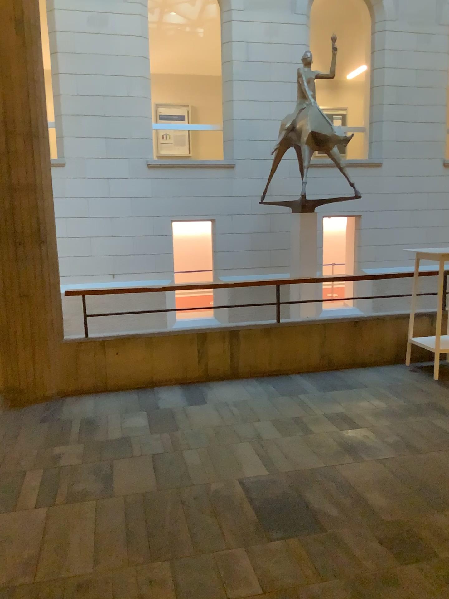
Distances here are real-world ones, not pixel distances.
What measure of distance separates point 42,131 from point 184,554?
3365 millimetres

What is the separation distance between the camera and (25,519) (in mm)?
2570

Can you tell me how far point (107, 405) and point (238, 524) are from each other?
198cm

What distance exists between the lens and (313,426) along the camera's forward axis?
365 centimetres

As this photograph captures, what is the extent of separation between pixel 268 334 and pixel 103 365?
1604 mm

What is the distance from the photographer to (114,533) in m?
2.44

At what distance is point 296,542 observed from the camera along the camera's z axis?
2.34 m

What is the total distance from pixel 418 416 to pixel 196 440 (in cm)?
169

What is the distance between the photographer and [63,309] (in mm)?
4430

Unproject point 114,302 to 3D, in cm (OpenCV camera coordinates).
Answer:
(-101, 8, 460)

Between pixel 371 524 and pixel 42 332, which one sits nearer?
pixel 371 524

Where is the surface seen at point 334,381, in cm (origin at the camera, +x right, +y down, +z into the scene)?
(104, 83, 465)

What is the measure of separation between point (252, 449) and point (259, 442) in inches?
4.6

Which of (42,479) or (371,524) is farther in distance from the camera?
(42,479)

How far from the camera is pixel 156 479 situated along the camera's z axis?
294 cm

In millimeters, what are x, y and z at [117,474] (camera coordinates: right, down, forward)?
(-643, 1097, 2996)

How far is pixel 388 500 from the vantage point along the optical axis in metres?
2.67

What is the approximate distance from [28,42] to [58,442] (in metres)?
3.08

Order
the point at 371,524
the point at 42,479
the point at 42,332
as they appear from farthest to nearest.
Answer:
1. the point at 42,332
2. the point at 42,479
3. the point at 371,524

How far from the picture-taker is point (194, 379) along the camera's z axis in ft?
15.5

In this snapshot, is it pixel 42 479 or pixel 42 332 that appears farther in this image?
pixel 42 332

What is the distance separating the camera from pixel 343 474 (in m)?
2.94

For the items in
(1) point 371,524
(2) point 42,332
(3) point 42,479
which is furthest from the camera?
(2) point 42,332
